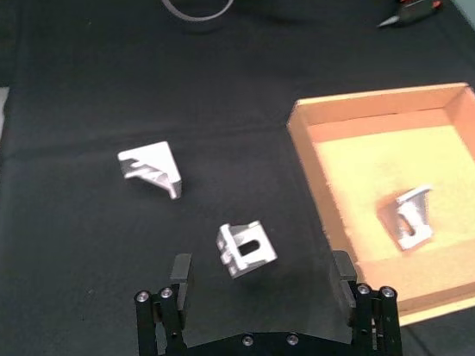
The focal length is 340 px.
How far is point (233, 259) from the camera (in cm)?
25.2
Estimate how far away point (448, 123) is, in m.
0.386
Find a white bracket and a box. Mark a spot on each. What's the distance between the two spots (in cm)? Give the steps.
White bracket: pixel (245, 246), depth ≈ 28.2 cm
Box: pixel (369, 146), depth ≈ 35.4 cm
Offset in the image plane ≈ 15.6 cm
Depth offset = 35.4 - 28.2 = 7.2 cm
Distance = √(offset in the image plane² + depth offset²) = √(15.6² + 7.2²) = 17.2 cm
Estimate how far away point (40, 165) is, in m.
0.297
